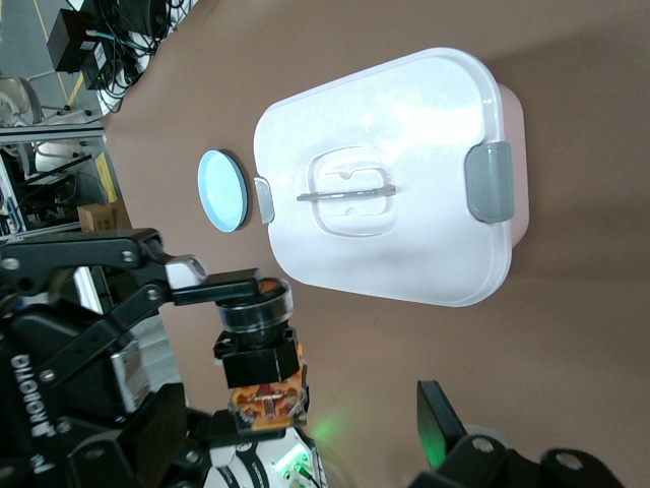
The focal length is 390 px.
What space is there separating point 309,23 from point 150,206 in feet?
2.781

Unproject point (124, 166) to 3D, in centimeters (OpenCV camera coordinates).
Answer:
(-67.8, -26.5, 130.5)

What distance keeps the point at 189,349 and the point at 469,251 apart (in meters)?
1.182

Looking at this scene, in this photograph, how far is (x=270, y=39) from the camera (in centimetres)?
67.2

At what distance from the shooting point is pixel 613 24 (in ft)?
1.183

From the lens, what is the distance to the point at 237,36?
2.404 feet

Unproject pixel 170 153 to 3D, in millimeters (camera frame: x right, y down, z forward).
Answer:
(-419, -246, 1043)

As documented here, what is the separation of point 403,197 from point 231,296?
0.775ft

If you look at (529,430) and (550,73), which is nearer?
(550,73)

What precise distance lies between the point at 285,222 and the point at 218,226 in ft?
1.468

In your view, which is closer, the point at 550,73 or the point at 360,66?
the point at 550,73

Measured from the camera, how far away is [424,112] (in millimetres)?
346

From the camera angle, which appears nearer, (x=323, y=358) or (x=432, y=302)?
(x=432, y=302)

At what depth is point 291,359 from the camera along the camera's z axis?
0.210 meters

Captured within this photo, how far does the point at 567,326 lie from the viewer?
17.86 inches

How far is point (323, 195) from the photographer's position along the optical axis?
0.453m

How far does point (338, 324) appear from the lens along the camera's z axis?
73.7 centimetres
